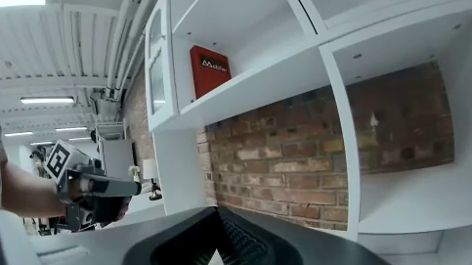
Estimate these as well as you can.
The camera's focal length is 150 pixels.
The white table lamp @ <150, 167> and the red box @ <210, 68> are 43.2 inches apart.
